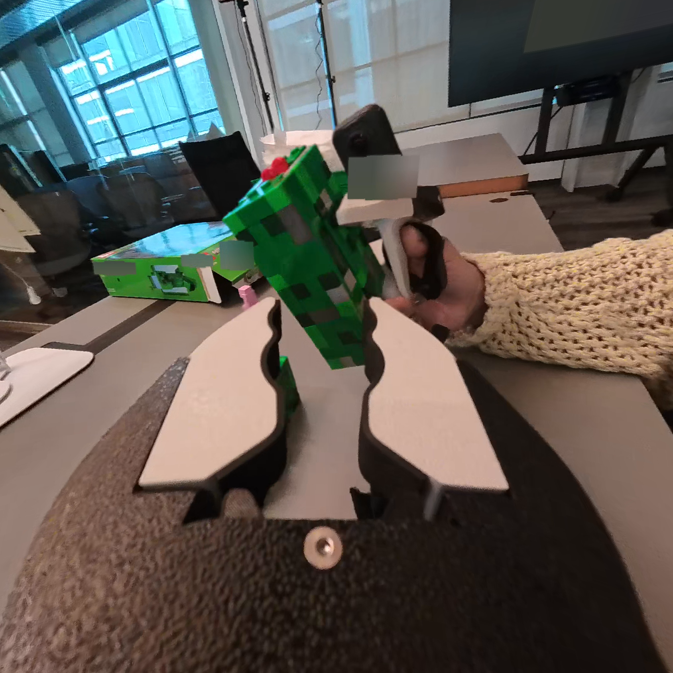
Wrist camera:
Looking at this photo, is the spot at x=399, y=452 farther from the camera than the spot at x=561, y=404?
no

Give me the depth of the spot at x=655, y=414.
About 22.6 centimeters.

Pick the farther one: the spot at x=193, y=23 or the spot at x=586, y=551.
My answer is the spot at x=193, y=23.

